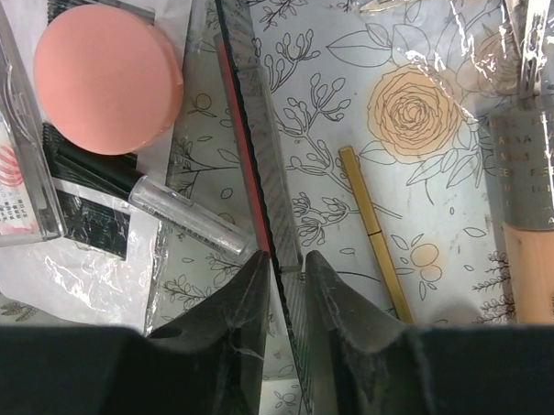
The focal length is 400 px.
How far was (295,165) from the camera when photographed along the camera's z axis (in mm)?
175

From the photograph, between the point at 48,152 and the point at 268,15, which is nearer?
the point at 268,15

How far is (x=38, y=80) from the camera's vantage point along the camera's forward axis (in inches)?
6.04

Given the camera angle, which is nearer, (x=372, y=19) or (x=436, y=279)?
(x=372, y=19)

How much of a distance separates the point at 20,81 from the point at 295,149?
120mm

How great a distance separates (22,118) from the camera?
0.168 m

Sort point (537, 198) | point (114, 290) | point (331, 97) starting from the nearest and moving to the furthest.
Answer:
point (537, 198)
point (331, 97)
point (114, 290)

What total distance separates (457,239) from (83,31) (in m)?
0.175

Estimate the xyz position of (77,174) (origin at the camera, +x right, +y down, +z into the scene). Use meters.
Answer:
(-0.092, -0.015, 0.186)

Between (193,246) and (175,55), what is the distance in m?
0.086

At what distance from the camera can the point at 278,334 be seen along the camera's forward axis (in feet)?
0.660

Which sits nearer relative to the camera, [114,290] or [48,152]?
[48,152]

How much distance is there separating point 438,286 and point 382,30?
11.6 cm

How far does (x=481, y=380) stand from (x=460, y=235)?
0.527 feet

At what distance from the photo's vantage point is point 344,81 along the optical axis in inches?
6.43

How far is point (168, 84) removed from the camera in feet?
0.492

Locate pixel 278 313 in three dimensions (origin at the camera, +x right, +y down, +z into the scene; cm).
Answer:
(0.1, 5.3, 19.6)

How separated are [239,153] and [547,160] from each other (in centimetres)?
11.7

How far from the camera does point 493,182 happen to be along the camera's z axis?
16.9 cm

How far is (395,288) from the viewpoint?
0.183 m

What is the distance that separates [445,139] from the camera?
0.166m

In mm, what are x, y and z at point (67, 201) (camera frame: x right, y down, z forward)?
(-100, -3, 192)

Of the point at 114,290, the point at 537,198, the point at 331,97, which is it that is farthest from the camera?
the point at 114,290
